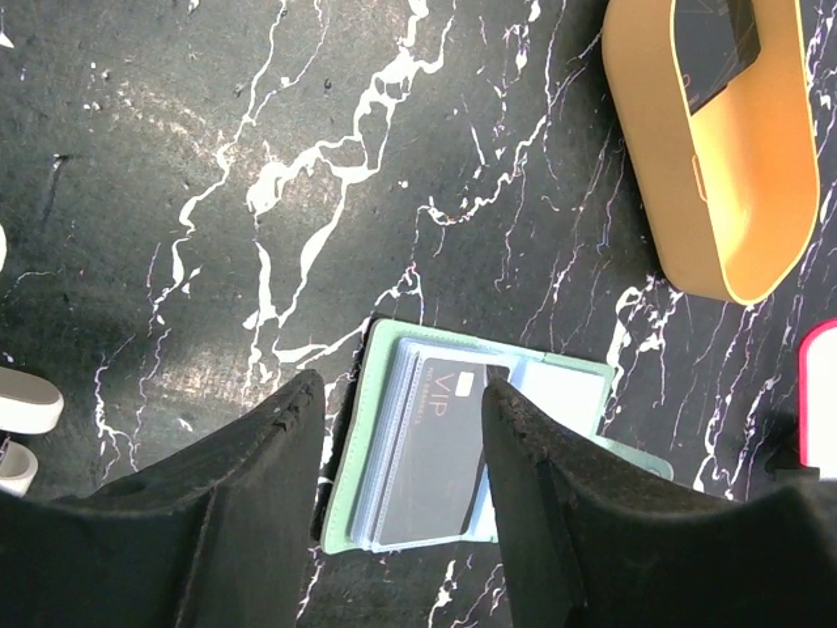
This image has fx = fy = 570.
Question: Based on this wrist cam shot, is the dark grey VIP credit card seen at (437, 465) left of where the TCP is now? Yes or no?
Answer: No.

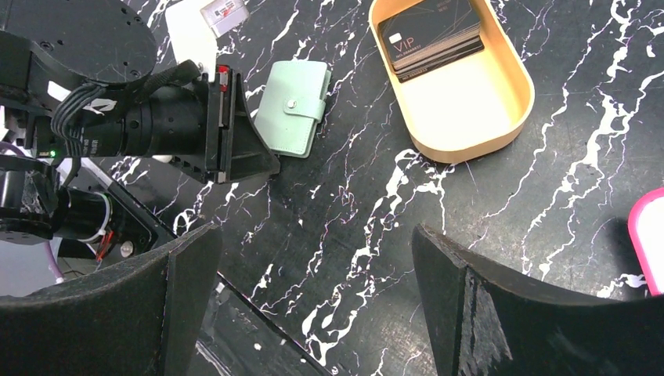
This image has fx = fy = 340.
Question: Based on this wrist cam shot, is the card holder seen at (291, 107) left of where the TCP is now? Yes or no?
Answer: Yes.

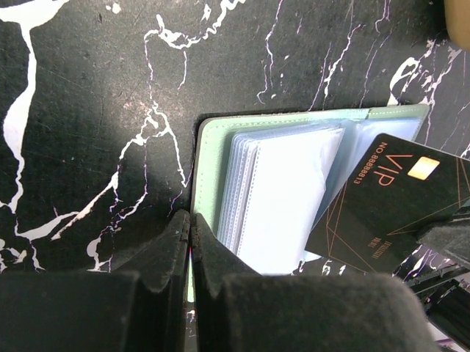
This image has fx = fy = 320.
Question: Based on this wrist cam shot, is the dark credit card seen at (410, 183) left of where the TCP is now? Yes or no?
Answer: No.

